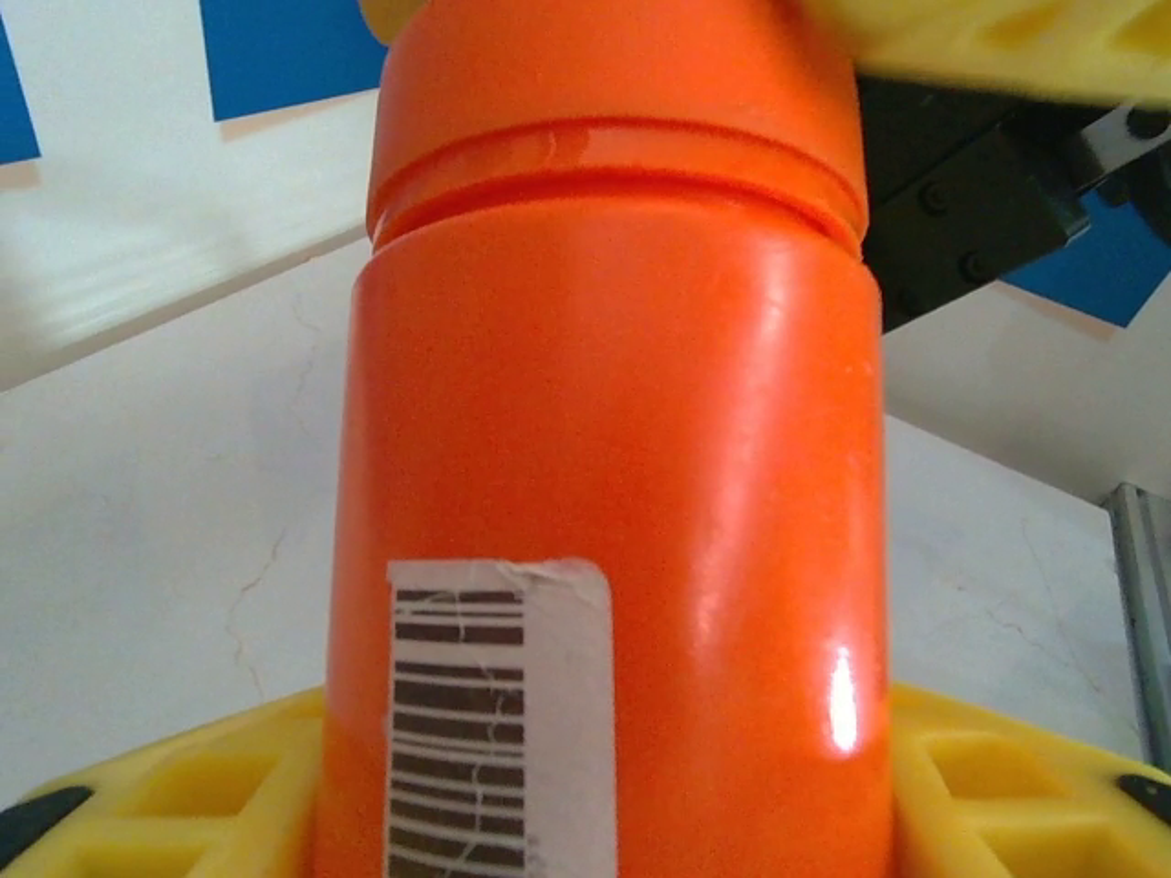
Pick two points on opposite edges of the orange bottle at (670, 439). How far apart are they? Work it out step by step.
Real size ≈ 4.8 cm
Edges: (343, 439), (882, 439)
Size in the image = 882 − 343 = 539 px
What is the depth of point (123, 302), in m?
0.521
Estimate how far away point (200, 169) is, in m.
0.531
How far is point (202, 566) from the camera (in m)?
0.383
